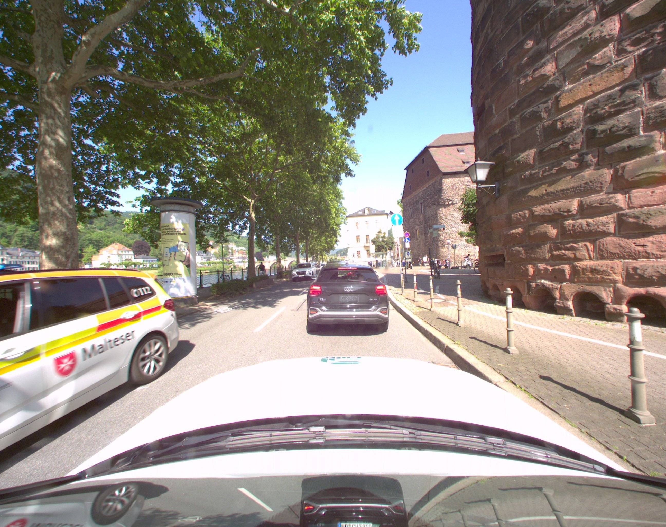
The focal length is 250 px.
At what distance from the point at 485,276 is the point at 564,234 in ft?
8.91

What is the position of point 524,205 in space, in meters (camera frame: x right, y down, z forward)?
(4.37, -1.31, 5.83)

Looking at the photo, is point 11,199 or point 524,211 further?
point 11,199

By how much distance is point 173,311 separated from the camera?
396cm

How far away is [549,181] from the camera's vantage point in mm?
5349

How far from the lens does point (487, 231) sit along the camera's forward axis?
727cm

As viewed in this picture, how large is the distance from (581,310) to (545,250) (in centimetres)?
137

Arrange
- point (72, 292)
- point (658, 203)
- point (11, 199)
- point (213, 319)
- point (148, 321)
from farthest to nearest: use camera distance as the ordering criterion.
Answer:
point (11, 199), point (213, 319), point (658, 203), point (148, 321), point (72, 292)

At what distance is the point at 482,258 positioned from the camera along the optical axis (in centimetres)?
774

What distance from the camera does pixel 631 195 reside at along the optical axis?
429 centimetres

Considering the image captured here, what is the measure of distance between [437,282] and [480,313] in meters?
7.78

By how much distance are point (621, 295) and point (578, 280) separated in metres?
0.62

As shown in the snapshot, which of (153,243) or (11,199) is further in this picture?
(153,243)

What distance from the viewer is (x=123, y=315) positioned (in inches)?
122

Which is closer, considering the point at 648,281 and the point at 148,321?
the point at 148,321

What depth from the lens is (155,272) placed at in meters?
4.04

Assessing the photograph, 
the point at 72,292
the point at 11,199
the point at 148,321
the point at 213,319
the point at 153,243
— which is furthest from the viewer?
the point at 153,243

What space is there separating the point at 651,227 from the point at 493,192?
300 centimetres

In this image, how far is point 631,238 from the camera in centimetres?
433

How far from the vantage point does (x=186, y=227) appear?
10.2 meters

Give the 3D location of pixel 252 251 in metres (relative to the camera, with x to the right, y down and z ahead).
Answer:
(-6.54, -0.78, 19.09)

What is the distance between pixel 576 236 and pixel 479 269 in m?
3.32

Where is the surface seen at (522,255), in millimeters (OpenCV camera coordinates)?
(4353, -161, 5861)
